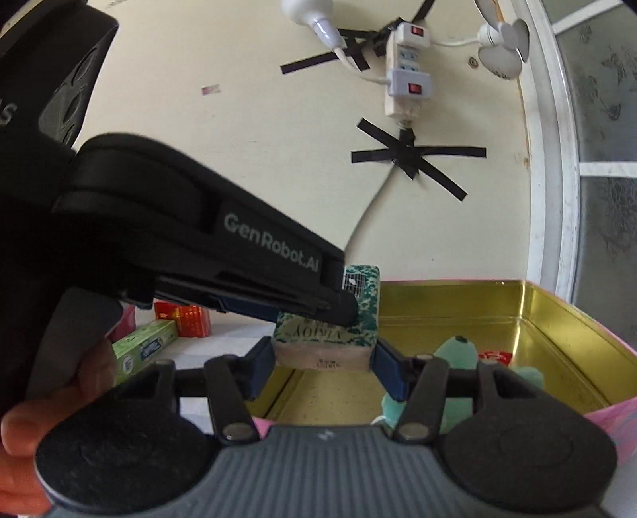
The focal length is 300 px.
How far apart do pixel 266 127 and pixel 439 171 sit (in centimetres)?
27.4

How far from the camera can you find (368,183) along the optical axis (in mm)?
424

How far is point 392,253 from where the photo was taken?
0.447 meters

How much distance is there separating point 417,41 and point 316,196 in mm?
285

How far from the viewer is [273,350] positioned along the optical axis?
12.0 centimetres

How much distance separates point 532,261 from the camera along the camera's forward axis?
447mm

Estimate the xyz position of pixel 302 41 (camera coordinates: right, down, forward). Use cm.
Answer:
(-3.9, -37.8, 37.1)

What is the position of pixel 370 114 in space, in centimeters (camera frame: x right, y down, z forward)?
(6.7, -24.3, 40.3)

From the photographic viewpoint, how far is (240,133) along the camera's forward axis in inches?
15.85

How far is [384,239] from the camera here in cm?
44.2

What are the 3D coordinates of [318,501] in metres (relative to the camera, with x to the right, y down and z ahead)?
(-0.001, 0.037, 0.038)

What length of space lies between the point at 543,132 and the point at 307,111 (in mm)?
410

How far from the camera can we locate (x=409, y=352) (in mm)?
326

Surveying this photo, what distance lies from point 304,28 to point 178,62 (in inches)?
8.75

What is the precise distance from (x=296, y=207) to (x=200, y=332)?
0.226m

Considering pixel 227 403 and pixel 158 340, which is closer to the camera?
pixel 227 403

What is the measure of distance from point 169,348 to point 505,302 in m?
0.469

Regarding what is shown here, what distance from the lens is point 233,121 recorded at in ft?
1.307

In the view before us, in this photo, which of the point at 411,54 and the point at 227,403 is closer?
the point at 227,403

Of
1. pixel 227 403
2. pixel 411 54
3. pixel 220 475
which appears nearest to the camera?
pixel 220 475

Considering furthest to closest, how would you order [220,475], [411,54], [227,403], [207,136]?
1. [207,136]
2. [411,54]
3. [227,403]
4. [220,475]

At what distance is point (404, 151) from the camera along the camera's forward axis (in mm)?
411

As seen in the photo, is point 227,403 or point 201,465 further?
point 227,403
